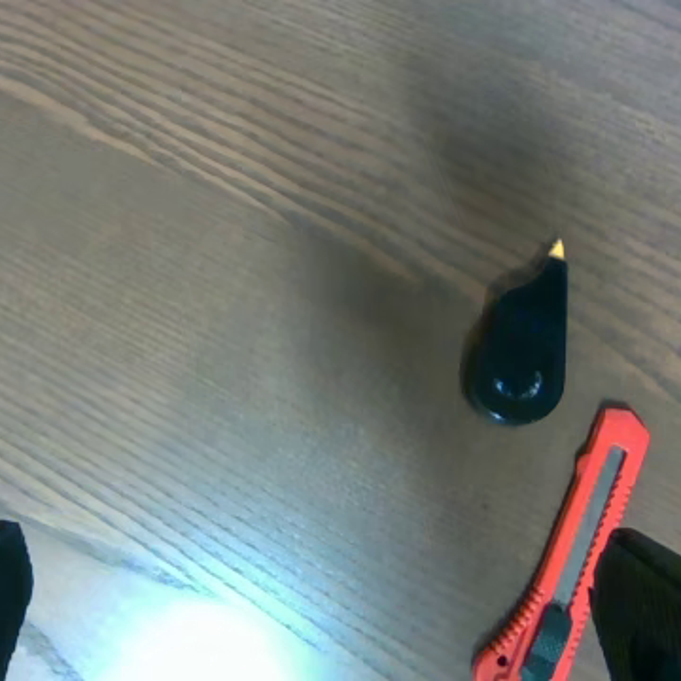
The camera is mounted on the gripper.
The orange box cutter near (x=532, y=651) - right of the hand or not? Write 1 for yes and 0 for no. 1
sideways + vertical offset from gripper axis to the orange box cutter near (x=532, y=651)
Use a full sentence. The sideways and vertical offset from the gripper's axis to the orange box cutter near (x=532, y=651) is 102 mm right and 172 mm down.
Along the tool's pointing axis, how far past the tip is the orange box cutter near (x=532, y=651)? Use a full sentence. The orange box cutter near (x=532, y=651) lies ahead of the gripper tips, along the gripper axis, by 114 mm.
